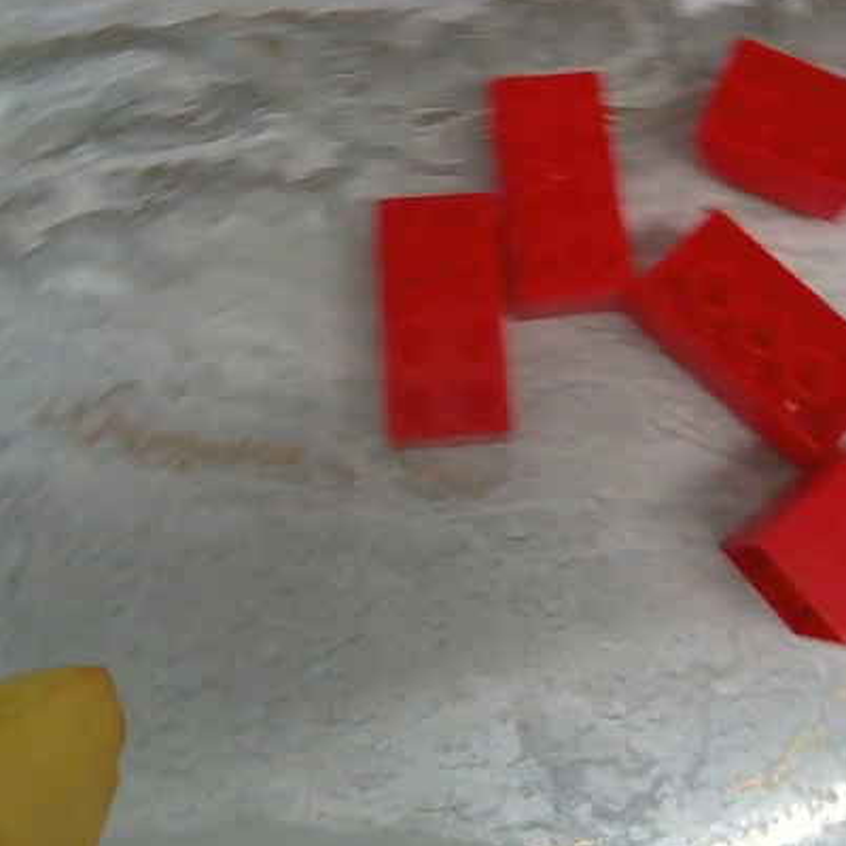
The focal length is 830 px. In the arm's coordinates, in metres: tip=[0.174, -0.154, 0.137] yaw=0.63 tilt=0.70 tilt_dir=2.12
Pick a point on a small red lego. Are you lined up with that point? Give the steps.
Small red lego: at (791, 132)
Going straight down, the gripper lands at: (496, 653)
Error right in the image ≈ 0.078 m
Error up in the image ≈ 0.135 m
Image right, in the arm's axes = (cos(yaw), sin(yaw)) = (cos(0.63), sin(0.63)) = (0.808, 0.589)
Image up, in the arm's axes = (-sin(yaw), cos(yaw)) = (-0.589, 0.808)
Move = error right * image right + error up * image up = 0.078 * (0.808, 0.589) + 0.135 * (-0.589, 0.808) = (-0.016, 0.155) m
New position = tip + move = (0.174, -0.154) + (-0.016, 0.155) = (0.158, 0.001) m
Distance to move = sqrt((-0.016)^2 + 0.155^2) = 0.156 m
Lined up (within 0.02 m)? 0.156 >= 0.02, so no
